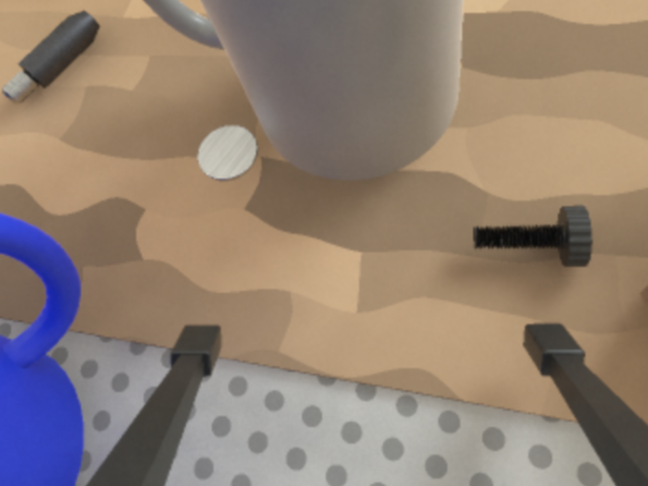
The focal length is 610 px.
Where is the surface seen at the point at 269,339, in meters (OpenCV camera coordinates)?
(-0.019, 0.033, 0.208)

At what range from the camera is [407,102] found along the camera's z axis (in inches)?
7.38

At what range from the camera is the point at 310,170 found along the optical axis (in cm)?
22.6

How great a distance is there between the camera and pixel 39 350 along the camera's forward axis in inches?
7.43

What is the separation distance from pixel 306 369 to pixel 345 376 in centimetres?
1.3

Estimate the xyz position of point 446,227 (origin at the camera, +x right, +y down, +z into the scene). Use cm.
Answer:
(4.2, -0.6, 21.2)

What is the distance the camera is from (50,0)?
289 mm

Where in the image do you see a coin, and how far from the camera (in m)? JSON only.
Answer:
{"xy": [227, 153], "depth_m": 0.236}

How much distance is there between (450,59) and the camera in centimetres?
19.0

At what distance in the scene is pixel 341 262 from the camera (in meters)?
0.213

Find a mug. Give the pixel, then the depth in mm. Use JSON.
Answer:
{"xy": [317, 2], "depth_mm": 140}

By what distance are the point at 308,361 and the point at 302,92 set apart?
0.287 ft

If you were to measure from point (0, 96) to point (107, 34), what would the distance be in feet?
0.185

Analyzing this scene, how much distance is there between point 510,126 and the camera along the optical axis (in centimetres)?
22.2

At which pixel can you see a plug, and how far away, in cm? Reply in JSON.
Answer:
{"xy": [52, 56], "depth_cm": 25.8}

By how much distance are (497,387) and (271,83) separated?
0.378 ft

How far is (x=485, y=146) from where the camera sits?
0.220 meters

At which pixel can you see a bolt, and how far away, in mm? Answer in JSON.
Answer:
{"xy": [564, 236], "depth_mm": 190}
